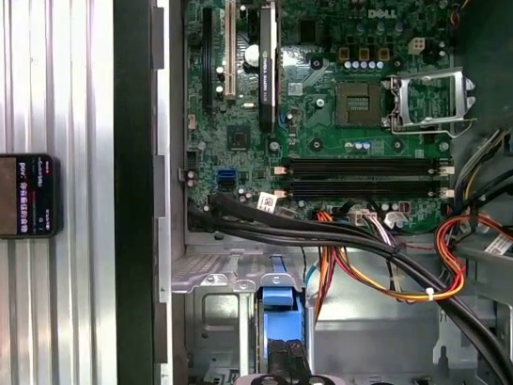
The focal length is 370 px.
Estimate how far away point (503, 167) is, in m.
0.35
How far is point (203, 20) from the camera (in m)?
0.34
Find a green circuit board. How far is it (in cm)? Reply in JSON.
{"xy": [361, 24], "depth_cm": 33.9}
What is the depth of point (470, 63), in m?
0.32
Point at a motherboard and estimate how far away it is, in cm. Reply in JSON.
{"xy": [296, 60], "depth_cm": 34.1}
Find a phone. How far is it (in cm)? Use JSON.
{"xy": [10, 189], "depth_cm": 34.4}
